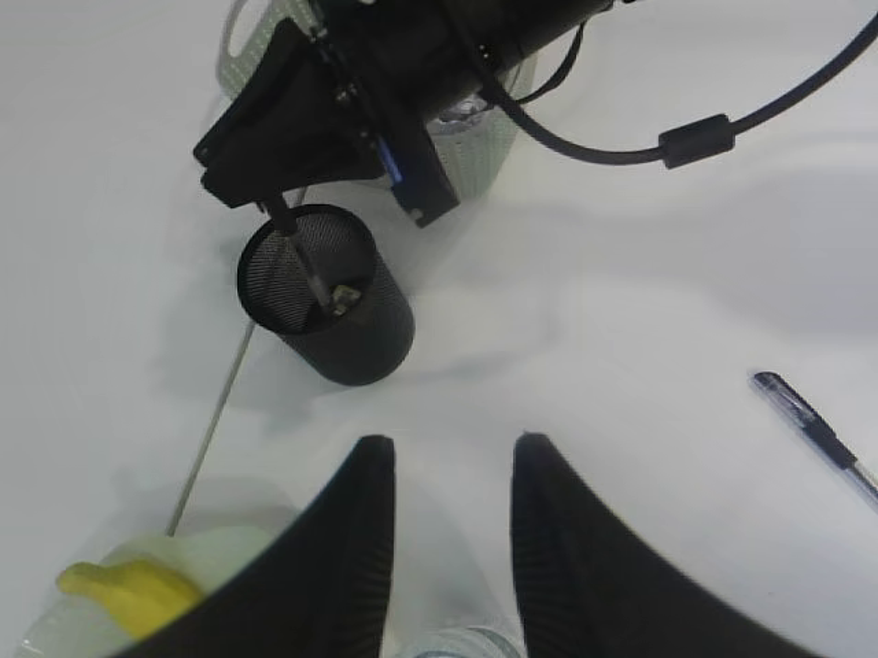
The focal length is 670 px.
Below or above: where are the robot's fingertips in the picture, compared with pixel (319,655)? above
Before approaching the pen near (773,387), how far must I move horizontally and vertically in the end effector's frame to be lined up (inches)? 7.6 inches to the right / 4.6 inches down
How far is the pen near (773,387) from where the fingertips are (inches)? 13.5 inches
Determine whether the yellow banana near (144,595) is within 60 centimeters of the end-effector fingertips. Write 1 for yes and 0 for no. 1
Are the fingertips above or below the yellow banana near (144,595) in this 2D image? above
